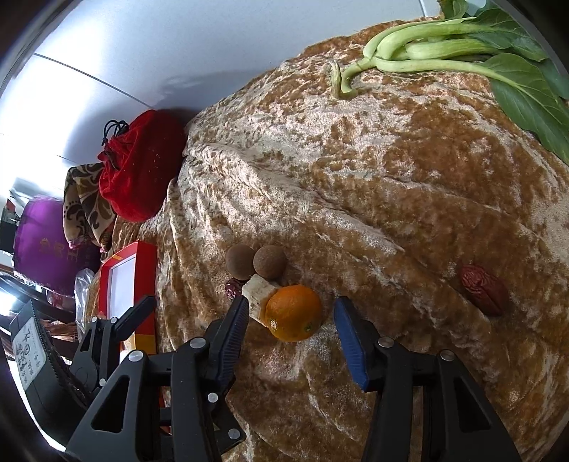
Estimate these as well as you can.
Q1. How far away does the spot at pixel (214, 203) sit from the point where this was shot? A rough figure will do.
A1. It's roughly 19 cm from the lens.

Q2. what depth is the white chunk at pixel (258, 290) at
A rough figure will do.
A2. 13 cm, roughly.

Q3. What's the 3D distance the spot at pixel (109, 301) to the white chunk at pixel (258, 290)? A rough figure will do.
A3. Just about 44 cm.

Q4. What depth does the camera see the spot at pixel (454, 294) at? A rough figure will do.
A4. About 8 cm from the camera.

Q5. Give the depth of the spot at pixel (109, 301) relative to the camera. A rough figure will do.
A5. Maybe 34 cm.

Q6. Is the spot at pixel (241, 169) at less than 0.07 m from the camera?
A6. no

